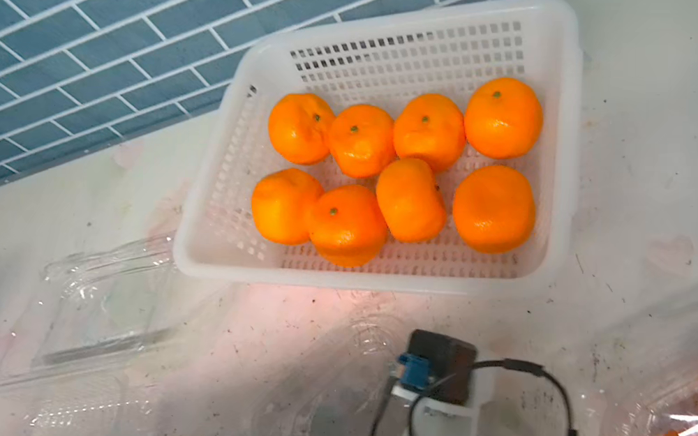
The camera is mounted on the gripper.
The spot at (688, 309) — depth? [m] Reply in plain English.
The spot at (688, 309) has a depth from the camera of 0.348 m.
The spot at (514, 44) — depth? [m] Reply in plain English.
The spot at (514, 44) has a depth from the camera of 0.448 m.
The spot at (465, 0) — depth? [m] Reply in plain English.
The spot at (465, 0) has a depth from the camera of 0.601 m.
